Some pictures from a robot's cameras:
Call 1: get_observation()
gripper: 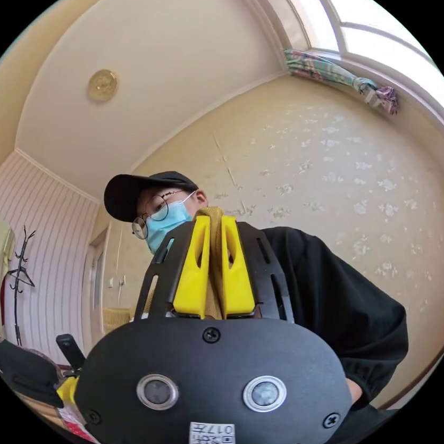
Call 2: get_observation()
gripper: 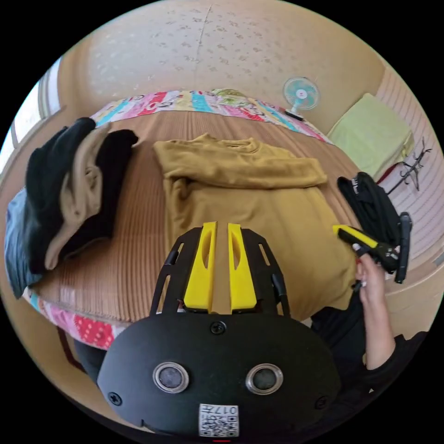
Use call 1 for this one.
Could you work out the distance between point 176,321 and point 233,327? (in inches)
0.9

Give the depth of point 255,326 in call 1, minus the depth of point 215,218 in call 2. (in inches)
-7.4

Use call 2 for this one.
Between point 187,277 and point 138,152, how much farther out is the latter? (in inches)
8.7

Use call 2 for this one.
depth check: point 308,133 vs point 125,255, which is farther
point 308,133

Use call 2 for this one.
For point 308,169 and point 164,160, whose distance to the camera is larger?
point 308,169

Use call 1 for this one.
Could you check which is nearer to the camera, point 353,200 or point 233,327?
point 233,327

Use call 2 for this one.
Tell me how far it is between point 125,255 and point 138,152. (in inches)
11.7

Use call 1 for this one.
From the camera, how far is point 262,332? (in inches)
1.9

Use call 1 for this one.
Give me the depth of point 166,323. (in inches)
2.0

